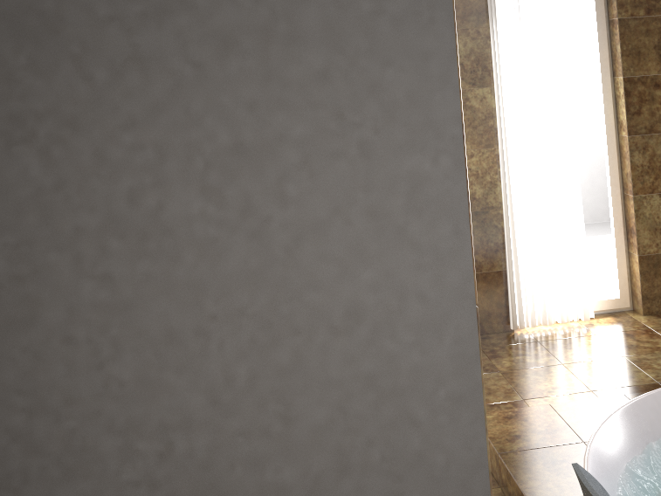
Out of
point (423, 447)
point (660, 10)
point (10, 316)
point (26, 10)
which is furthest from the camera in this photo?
point (660, 10)

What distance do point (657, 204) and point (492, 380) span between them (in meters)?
1.56

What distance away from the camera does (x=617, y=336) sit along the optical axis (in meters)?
4.48

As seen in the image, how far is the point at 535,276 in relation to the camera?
458 centimetres

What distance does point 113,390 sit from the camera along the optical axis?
1.76 feet

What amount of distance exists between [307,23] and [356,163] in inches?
4.0

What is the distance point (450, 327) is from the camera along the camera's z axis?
0.55 m

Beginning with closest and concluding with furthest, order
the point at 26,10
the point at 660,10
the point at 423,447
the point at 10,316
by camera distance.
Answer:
the point at 26,10 < the point at 10,316 < the point at 423,447 < the point at 660,10

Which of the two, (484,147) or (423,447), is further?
(484,147)

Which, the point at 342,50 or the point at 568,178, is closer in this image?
the point at 342,50

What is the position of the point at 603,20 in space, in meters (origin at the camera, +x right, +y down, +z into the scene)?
(1.69, -1.36, 4.44)

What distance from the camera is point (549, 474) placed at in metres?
2.95

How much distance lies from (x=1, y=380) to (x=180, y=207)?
6.1 inches

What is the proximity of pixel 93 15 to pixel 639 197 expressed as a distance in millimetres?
4588

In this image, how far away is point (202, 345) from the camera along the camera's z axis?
1.75 feet

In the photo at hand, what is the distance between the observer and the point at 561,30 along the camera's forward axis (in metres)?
4.29

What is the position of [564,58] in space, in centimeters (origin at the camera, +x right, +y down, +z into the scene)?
(139, -109, 433)

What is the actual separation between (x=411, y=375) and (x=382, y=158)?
0.15 m

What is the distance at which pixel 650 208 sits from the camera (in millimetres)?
4619

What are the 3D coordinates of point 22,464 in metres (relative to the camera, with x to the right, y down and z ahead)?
(-0.20, 0.13, 0.54)

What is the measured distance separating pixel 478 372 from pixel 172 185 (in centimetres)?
25

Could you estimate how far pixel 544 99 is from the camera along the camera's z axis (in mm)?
4372

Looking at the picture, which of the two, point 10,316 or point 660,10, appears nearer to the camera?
point 10,316
